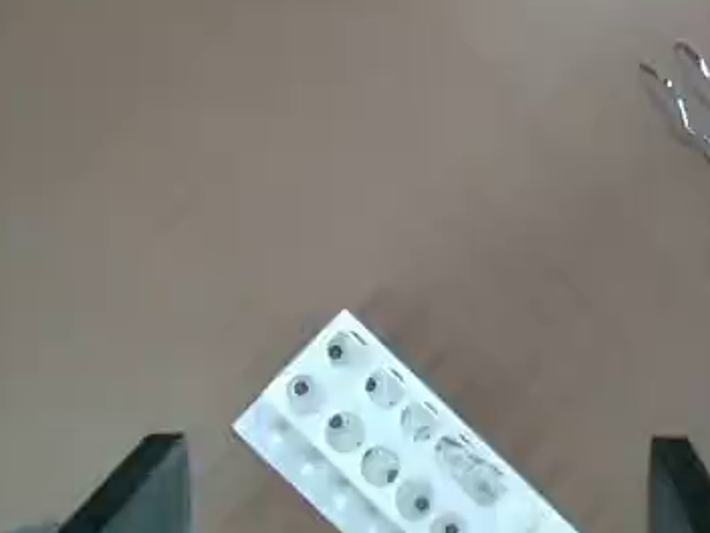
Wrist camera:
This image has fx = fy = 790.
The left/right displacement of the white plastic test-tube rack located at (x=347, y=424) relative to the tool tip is 6.6 cm to the left.
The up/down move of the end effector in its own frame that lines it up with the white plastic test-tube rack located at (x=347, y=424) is 12.3 cm down.
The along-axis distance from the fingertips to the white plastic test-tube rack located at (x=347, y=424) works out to 29.1 cm.
